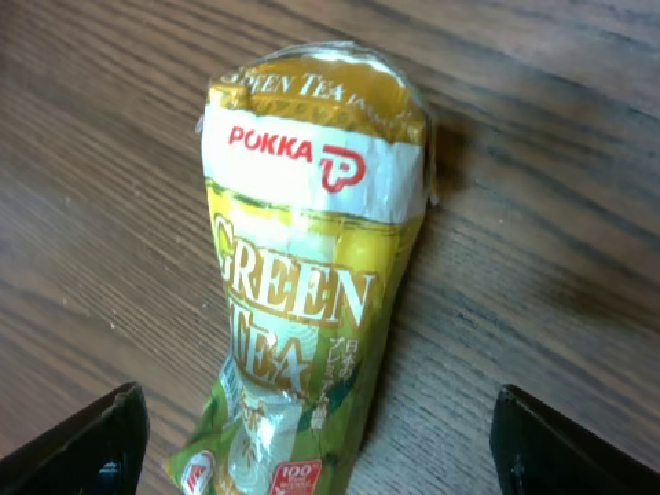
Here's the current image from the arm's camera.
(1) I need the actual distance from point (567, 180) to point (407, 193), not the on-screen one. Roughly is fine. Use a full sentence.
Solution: Point (567, 180) and point (407, 193) sit about 5 cm from each other.
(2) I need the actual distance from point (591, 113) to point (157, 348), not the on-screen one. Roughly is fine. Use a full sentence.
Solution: Point (591, 113) and point (157, 348) sit about 18 cm from each other.
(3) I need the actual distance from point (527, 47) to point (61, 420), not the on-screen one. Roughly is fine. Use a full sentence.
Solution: Point (527, 47) and point (61, 420) sit about 27 cm from each other.
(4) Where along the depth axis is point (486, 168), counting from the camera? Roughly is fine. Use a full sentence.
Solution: Point (486, 168) lies at roughly 12 cm from the camera.
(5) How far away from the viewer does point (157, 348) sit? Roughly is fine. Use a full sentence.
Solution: Point (157, 348) is at a depth of 19 cm.
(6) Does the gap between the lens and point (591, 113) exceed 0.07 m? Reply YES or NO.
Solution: YES
